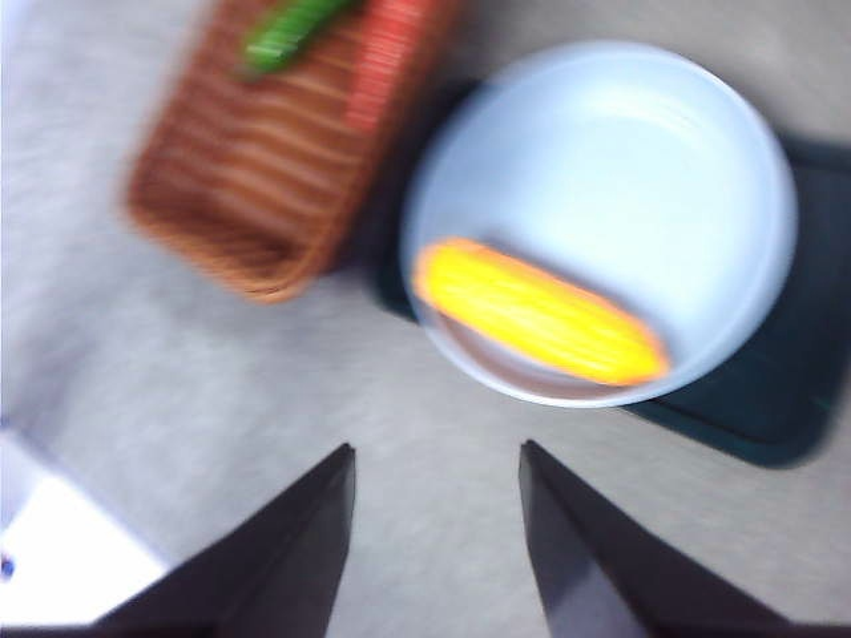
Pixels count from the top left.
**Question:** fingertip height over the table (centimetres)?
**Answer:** 21.6cm

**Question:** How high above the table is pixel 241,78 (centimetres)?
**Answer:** 2.2cm

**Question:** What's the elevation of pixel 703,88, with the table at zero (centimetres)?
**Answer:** 2.5cm

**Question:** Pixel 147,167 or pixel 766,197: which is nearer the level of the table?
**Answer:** pixel 766,197

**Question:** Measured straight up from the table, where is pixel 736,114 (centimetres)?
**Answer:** 2.6cm

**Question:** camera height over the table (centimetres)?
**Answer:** 33.3cm

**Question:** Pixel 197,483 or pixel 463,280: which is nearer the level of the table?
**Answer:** pixel 197,483

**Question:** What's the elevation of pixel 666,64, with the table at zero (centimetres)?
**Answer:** 2.8cm

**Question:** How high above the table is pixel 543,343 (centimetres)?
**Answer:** 4.0cm

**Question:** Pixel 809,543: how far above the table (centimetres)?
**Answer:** 0.0cm

